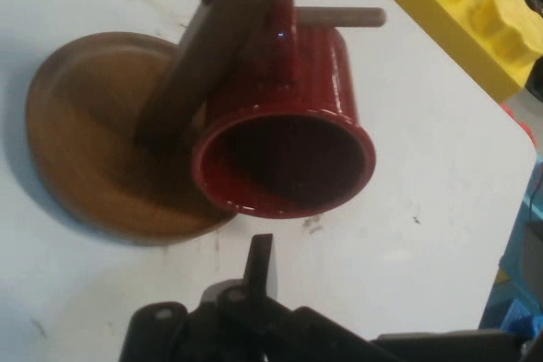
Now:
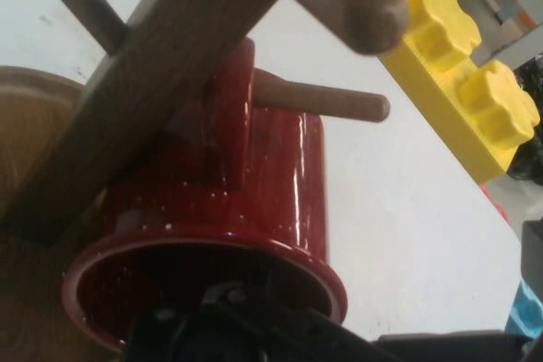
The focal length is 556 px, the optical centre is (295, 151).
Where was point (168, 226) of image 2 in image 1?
[256, 106]
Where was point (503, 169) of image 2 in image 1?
[521, 85]
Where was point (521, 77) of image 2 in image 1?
[540, 1]
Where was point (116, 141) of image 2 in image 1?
[212, 62]
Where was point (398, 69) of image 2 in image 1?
[413, 6]
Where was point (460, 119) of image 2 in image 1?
[475, 44]
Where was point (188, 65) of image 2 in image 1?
[255, 3]
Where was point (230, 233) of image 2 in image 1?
[293, 107]
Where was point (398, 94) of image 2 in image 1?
[411, 25]
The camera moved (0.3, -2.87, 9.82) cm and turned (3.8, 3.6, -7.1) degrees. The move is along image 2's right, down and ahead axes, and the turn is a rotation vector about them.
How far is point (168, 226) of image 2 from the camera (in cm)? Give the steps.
Match in image 1: (256, 106)
Lens distortion: small
Corrected for the turn = (256, 106) rotated by (-3.8, -3.6, 7.1) degrees = (225, 136)
Disparity in y = 136 − 226 = -90 px
Pixels from centre = 136 − 151 = -15 px
Depth = (focal length × move down − pixels from centre × move ahead) / disparity = (556 × (-2.87) − (-15) × 9.82) / (-90) = (-1595.72 − (-147.3)) / (-90) = -1448.42 / (-90) = 16.1 cm
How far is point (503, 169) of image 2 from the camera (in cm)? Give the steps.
Match in image 1: (521, 85)
Lens distortion: small
Corrected for the turn = (521, 85) rotated by (-3.8, -3.6, 7.1) degrees = (484, 149)
Disparity in y = 149 − 169 = -20 px
Pixels from centre = 149 − 151 = -2 px
Depth = (focal length × move down − pixels from centre × move ahead) / disparity = (556 × (-2.87) − (-2) × 9.82) / (-20) = (-1595.72 − (-19.64)) / (-20) = -1576.08 / (-20) = 78.8 cm
